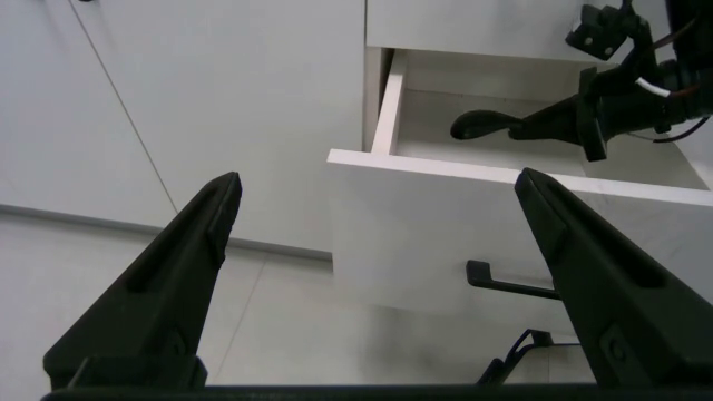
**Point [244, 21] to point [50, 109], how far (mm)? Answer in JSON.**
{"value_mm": 419}

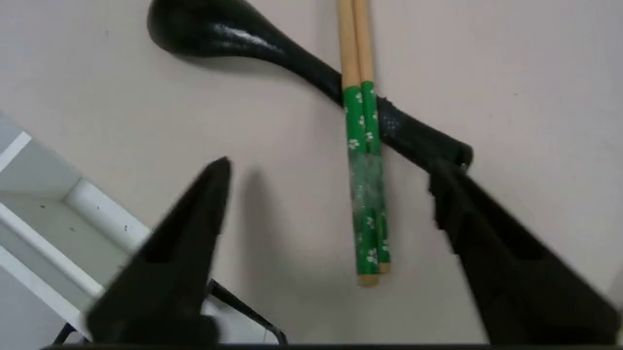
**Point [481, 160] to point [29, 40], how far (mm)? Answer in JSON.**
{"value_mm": 239}

